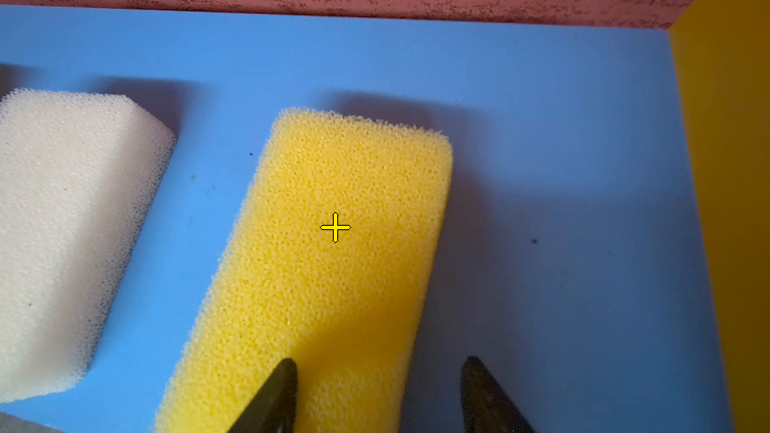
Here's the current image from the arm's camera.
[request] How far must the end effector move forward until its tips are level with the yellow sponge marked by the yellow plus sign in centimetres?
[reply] approx. 3 centimeters
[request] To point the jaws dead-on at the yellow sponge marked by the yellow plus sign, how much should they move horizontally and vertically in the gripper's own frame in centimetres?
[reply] left by 1 centimeter; up by 3 centimeters
